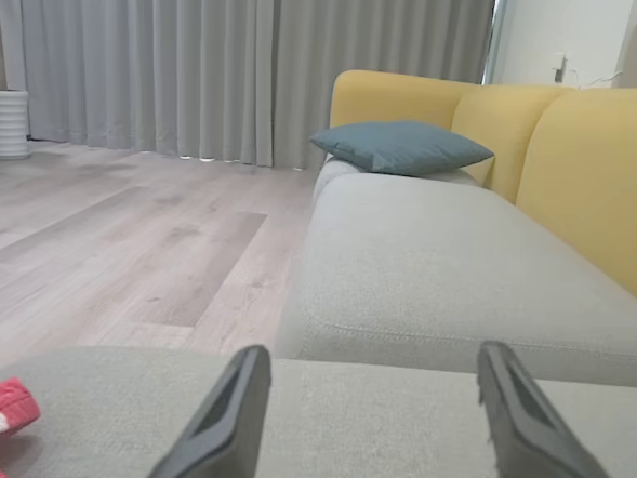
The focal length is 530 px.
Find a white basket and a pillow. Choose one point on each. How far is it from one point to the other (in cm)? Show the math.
White basket: pixel (7, 103), depth: about 277.6 cm
Pillow: pixel (386, 146), depth: about 168.6 cm
Difference in the image plane: about 209.1 cm
Depth difference = 277.6 - 168.6 = 109.0 cm
Distance = sqrt(difference in the image plane^2 + depth difference^2) = sqrt(209.1^2 + 109.0^2) = 235.8 cm
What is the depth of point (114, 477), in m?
0.316
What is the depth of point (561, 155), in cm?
132.9
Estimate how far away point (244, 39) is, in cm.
336.6
